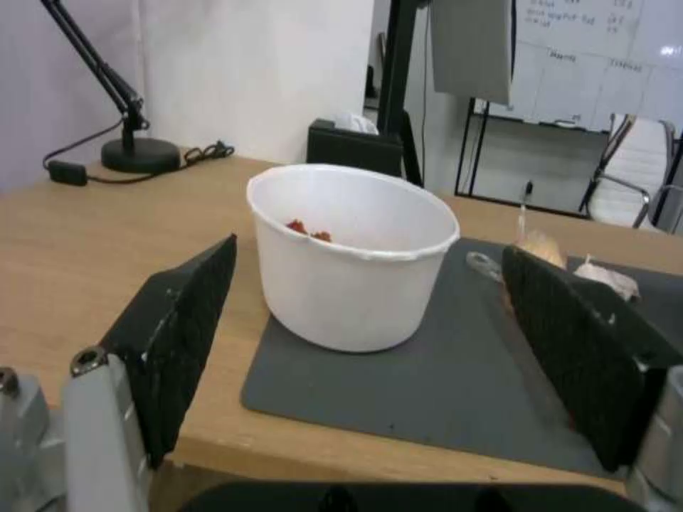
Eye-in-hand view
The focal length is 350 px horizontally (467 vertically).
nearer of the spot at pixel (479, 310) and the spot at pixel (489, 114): The spot at pixel (479, 310).
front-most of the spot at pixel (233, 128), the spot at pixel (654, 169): The spot at pixel (233, 128).
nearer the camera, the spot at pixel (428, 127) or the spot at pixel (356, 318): The spot at pixel (356, 318).
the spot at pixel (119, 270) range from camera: 399mm.
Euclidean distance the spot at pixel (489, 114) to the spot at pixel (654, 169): 1061mm.
